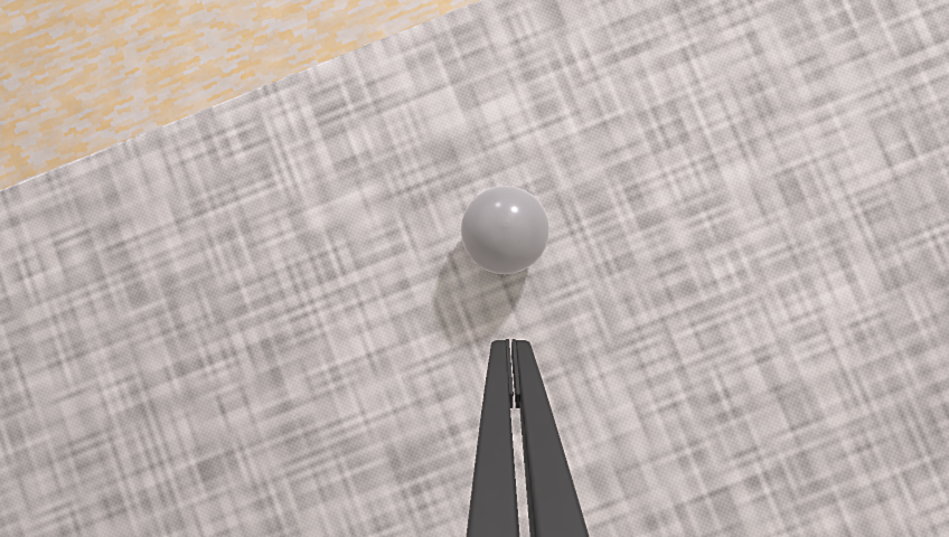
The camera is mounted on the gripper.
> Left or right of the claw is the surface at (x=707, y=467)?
Right
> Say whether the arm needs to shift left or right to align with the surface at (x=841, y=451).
Right
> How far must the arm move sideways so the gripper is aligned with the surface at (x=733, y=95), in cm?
11.5 cm to the right
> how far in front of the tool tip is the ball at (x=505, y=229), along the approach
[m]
0.066 m
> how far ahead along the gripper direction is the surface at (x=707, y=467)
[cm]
3.2 cm
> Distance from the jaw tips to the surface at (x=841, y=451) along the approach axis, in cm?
3.6 cm
